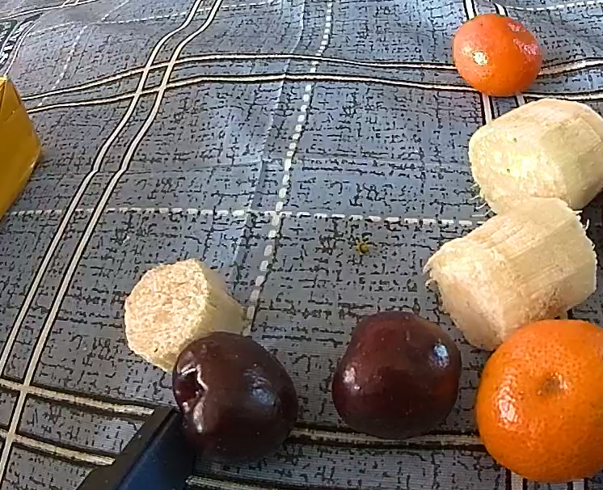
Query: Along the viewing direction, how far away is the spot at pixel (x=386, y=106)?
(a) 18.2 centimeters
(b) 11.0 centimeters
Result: a
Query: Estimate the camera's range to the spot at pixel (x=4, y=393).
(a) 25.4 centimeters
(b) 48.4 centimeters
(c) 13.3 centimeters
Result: c
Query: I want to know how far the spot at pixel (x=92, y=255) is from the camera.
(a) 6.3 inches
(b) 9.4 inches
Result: a
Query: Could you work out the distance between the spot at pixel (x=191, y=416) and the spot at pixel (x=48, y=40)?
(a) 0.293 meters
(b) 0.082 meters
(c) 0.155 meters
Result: a
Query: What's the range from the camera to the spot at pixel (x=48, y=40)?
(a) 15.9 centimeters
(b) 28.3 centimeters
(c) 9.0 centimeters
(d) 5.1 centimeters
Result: b
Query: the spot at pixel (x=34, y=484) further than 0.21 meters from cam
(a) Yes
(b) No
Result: b
